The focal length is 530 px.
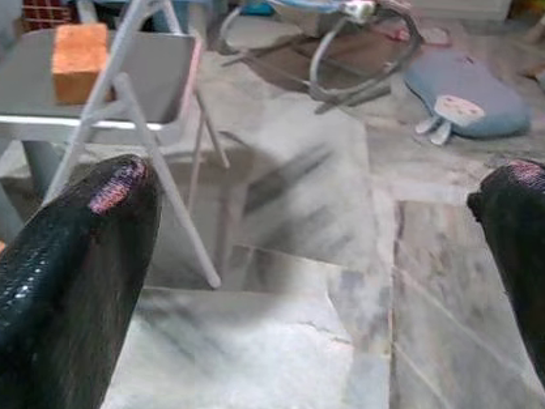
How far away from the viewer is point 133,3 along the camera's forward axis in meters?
0.70

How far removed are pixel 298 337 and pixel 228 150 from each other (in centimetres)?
62.2

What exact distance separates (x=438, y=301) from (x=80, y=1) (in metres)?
1.55

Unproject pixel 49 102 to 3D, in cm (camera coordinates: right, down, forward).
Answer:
(-36.9, -16.9, 87.3)

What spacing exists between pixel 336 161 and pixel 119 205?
4.490 ft

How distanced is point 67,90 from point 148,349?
0.48 meters

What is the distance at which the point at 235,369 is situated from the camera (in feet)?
3.18

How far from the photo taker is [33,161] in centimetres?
123.5

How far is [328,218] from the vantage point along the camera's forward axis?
1.26 meters

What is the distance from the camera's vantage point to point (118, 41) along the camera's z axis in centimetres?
73.2

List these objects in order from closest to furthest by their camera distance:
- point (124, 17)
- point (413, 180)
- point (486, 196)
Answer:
1. point (486, 196)
2. point (124, 17)
3. point (413, 180)

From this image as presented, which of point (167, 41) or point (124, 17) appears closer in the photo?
point (124, 17)

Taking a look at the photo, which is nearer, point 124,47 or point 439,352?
point 124,47

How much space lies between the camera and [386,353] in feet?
3.26

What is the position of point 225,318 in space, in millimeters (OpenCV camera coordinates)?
(-90, 216, 1049)

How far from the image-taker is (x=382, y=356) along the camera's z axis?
39.00 inches

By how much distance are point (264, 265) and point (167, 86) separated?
435 millimetres

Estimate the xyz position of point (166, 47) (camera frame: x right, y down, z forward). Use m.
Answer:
(-0.213, -0.316, 1.055)

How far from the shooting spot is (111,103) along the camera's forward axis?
2.651 ft

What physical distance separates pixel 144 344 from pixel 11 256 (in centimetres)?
99.0

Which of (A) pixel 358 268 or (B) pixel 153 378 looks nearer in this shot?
(B) pixel 153 378

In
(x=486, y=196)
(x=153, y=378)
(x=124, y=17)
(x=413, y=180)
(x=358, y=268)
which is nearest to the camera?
(x=486, y=196)

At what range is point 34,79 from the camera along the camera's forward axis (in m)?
0.92
